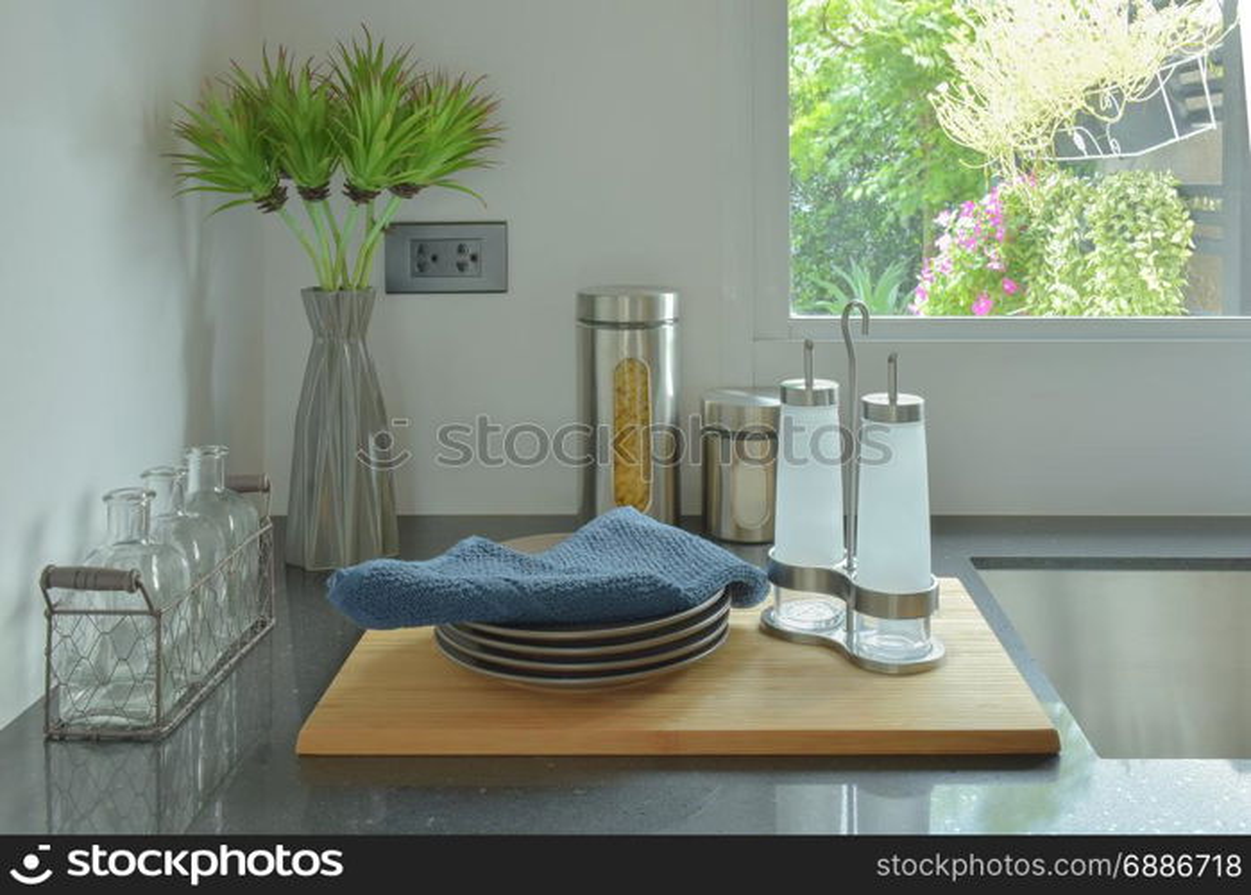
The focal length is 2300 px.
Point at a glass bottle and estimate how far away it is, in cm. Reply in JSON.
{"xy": [809, 498], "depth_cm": 160.0}
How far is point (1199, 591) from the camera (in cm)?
187.2
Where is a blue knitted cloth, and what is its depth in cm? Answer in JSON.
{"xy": [552, 580], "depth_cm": 148.3}
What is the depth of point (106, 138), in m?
1.628
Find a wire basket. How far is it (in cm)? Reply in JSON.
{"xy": [151, 639], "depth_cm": 147.7}
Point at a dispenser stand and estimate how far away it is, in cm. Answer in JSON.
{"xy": [847, 570], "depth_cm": 160.2}
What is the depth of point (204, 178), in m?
1.777
